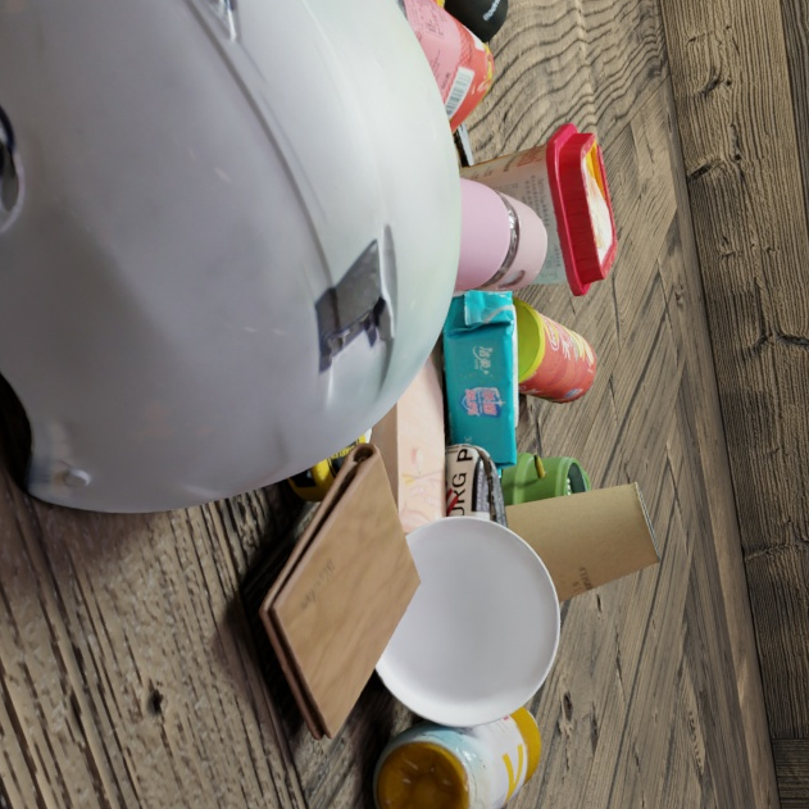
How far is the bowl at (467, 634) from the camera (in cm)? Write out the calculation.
Endpoints: (467, 516), (467, 727)
True span ≈ 12.6 cm
Span in the image = 727 - 516 = 211 px
Focal length ≈ 1180 px
Depth = focal length × true span / span in the image = 1180 × 12.6 / 211 = 70.5 cm
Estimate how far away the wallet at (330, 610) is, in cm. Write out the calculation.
Endpoints: (371, 444), (322, 738)
True span ≈ 14.9 cm
Span in the image = √((371 - 322)² + (738 - 444)²) = 298 px
Depth = focal length × true span / span in the image = 1180 × 14.9 / 298 = 59.0 cm
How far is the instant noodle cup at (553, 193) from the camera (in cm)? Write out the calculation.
Endpoints: (521, 151), (585, 293)
True span ≈ 11.8 cm
Span in the image = √((585 - 521)² + (293 - 151)²) = 156 px
Depth = focal length × true span / span in the image = 1180 × 11.8 / 156 = 89.3 cm
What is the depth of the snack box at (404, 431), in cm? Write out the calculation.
Endpoints: (426, 359), (437, 519)
True span ≈ 10.1 cm
Span in the image = √((437 - 426)² + (519 - 359)²) = 160 px
Depth = focal length × true span / span in the image = 1180 × 10.1 / 160 = 74.5 cm
